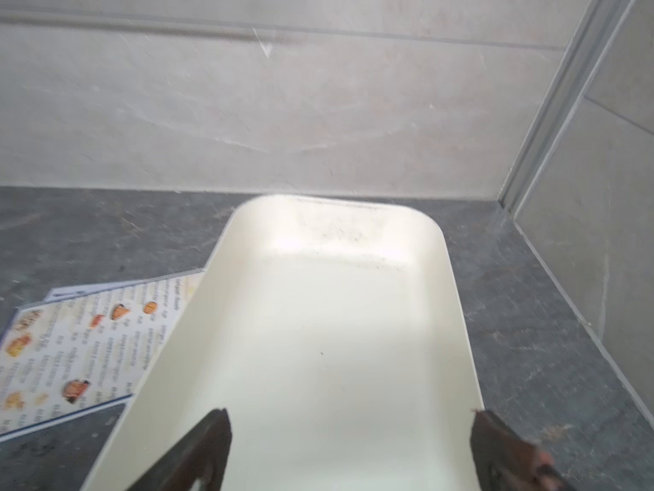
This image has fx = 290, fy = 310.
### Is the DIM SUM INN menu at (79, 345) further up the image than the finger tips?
yes

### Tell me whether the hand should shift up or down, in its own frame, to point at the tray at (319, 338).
down

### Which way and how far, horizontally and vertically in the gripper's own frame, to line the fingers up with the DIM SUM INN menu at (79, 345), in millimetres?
left by 286 millimetres, down by 121 millimetres

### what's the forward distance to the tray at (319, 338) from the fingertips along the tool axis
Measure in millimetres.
about 186 millimetres

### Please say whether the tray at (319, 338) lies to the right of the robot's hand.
no

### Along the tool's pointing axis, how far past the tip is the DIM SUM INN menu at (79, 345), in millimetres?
about 163 millimetres

